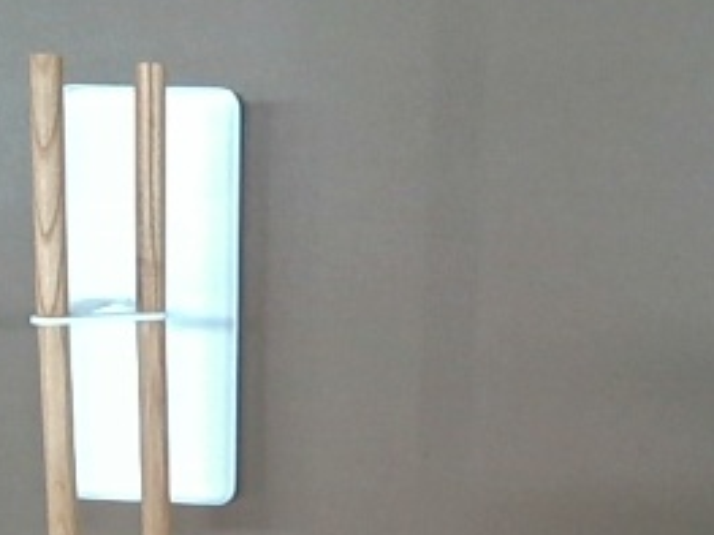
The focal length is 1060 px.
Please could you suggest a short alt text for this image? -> Two wooden sticks over a white rounded rectangle
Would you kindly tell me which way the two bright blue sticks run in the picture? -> The sticks are actually brown rather than blue, and they run roughly up and down.
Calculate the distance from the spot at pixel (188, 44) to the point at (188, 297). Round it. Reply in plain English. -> Somewhere around 6 inches.
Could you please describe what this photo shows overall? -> A bright white rectangular object with rounded corners lies on a plain grey-brown surface. Two brown, wood-like sticks, probably the gripper's fingers, extend over it on the left side, with a thin white band running across them. The right side of the photo is empty.
